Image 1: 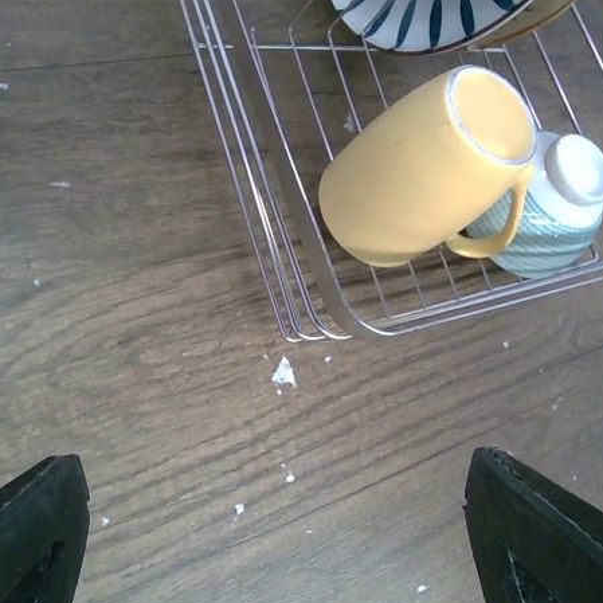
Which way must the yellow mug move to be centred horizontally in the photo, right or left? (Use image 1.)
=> left
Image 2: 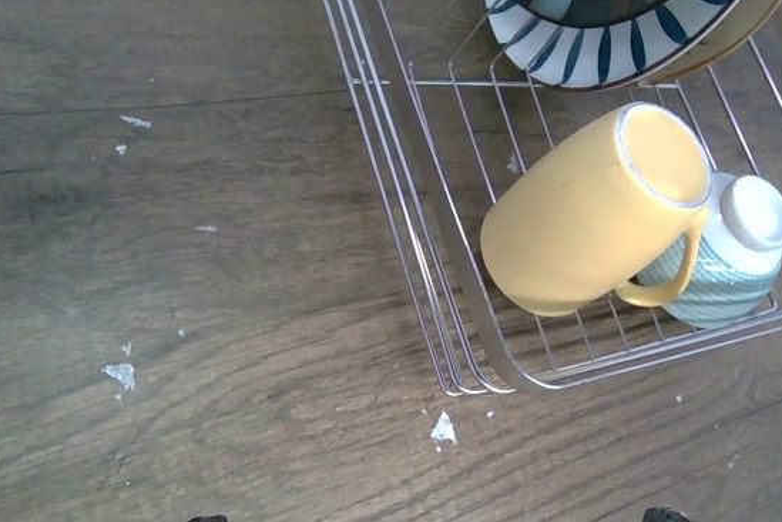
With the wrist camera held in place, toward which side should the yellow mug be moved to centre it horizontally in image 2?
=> left
